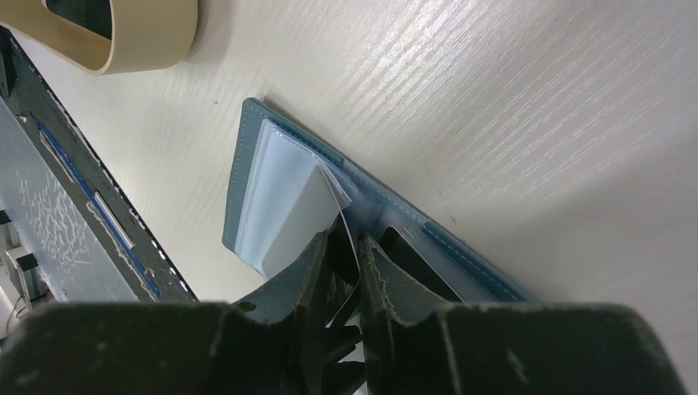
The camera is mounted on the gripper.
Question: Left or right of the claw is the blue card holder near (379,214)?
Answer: right

